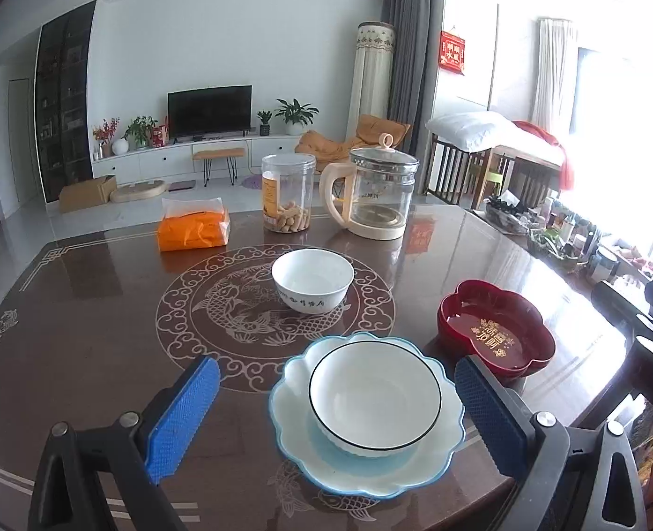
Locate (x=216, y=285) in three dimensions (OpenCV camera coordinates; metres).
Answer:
(-0.173, 0.030, 0.431)

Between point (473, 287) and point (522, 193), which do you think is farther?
point (522, 193)

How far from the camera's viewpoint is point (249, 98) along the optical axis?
7.862ft

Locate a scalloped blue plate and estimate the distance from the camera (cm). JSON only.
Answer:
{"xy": [294, 441], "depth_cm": 19.8}

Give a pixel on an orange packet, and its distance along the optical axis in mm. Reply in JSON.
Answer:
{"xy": [194, 227], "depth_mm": 505}

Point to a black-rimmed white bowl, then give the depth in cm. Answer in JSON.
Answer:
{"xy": [374, 403], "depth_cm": 23.1}

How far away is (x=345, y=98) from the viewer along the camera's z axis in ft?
8.742

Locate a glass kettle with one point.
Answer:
[374,190]

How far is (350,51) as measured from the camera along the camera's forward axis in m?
2.407

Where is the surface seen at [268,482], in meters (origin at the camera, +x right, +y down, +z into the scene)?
(-0.052, 0.188, 0.196)

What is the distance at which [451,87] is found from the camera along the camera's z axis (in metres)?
2.049

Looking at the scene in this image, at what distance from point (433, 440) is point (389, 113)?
2.868 meters

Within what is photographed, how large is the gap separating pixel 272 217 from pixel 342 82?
270.4cm

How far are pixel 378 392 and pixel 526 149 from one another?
2.358m

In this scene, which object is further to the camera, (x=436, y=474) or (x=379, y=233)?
(x=379, y=233)

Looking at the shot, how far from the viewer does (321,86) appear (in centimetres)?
254.1

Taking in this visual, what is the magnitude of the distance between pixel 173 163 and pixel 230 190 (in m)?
0.724

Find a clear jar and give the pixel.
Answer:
[287, 192]

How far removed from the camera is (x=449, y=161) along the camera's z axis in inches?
85.95

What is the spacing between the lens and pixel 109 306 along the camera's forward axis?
36.0cm

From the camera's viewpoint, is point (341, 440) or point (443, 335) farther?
point (443, 335)

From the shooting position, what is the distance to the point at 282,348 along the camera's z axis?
0.336m
